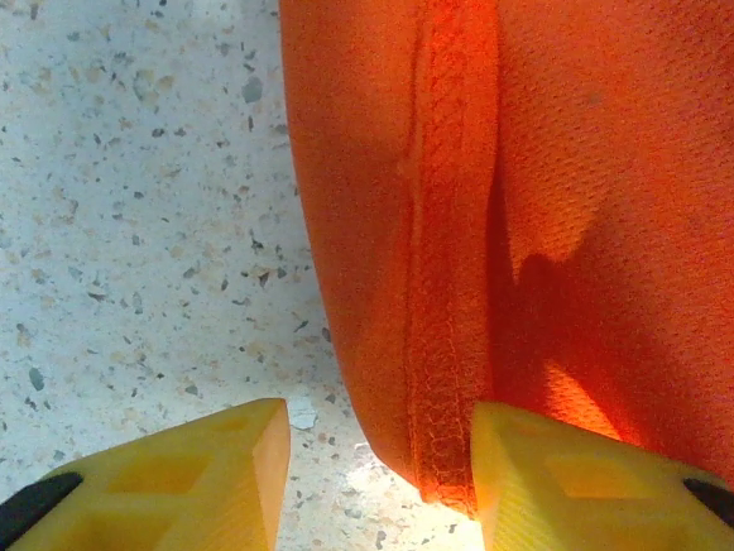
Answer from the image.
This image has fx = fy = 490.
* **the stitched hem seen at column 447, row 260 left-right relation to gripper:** right
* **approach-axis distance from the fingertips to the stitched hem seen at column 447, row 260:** 0.6 cm
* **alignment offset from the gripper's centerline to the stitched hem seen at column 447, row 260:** 1.2 cm to the right / 3.3 cm up
